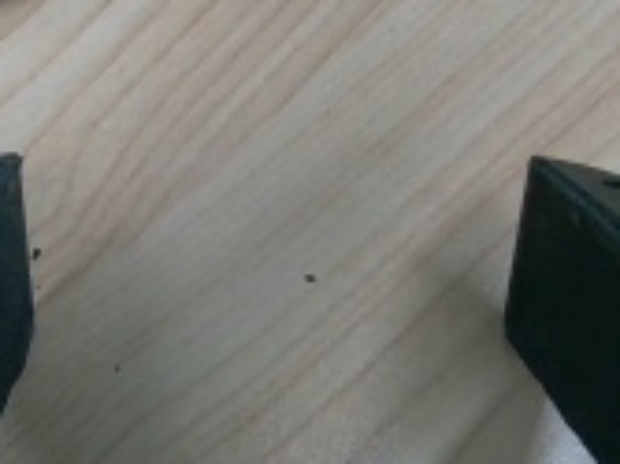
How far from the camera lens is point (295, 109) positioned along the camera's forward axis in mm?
123

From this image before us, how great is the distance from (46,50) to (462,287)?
7.2 cm

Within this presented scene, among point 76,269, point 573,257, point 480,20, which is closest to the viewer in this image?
point 573,257

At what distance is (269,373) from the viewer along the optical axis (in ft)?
0.343

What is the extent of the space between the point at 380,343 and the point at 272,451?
0.067 ft

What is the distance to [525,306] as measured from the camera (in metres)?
0.099

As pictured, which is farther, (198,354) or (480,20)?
(480,20)

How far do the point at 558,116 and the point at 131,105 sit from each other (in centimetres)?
6.5

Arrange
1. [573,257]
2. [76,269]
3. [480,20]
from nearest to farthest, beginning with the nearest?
1. [573,257]
2. [76,269]
3. [480,20]

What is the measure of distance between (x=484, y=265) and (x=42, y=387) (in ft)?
0.203

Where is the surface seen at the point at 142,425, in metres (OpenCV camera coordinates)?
(-0.021, 0.024, 0.099)

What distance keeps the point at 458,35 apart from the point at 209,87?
41mm

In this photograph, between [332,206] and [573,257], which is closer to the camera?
[573,257]

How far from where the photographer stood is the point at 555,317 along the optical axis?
91 millimetres

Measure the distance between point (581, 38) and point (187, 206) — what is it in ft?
0.229

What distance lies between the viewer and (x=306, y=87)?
0.125m

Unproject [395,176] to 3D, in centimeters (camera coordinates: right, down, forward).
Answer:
(1.2, -0.8, 12.0)

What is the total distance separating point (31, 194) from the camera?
0.112 metres

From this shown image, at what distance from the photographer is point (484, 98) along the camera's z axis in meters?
0.128

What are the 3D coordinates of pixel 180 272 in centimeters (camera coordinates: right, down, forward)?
(-1.8, 0.6, 10.9)

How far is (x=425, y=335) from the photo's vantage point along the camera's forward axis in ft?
0.359

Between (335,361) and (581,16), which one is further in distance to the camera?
(581,16)

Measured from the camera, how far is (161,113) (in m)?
0.120
